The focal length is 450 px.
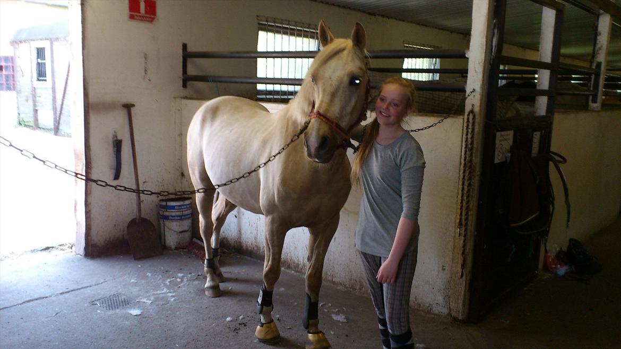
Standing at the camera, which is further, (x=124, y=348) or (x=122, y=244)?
(x=122, y=244)

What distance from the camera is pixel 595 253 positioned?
409 cm

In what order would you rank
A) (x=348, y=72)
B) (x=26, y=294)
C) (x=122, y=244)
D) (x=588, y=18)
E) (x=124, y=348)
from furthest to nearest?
(x=588, y=18) → (x=122, y=244) → (x=26, y=294) → (x=124, y=348) → (x=348, y=72)

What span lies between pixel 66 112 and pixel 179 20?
762 centimetres

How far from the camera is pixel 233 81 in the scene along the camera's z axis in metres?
3.88

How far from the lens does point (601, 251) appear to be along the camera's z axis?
4.13 meters

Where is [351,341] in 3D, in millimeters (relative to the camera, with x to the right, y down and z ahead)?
(229, 940, 2510)

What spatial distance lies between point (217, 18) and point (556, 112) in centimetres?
323

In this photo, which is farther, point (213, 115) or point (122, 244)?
point (122, 244)

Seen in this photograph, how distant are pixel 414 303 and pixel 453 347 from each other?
1.59ft

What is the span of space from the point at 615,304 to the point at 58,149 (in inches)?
343

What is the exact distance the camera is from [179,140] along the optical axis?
426 cm

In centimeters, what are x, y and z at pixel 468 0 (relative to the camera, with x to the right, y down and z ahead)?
(202, -222, 568)

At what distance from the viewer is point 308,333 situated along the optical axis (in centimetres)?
249

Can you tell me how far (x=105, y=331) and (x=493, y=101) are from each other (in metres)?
2.56

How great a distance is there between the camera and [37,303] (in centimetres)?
290

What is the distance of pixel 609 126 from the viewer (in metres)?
4.59

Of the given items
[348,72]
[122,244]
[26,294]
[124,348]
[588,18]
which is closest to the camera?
[348,72]

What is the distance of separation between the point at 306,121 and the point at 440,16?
19.0 feet

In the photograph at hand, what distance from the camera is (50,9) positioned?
801 centimetres

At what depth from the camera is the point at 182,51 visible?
4188 millimetres

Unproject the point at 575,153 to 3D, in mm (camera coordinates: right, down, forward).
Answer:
(2307, -187, 3885)

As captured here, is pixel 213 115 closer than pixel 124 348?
No
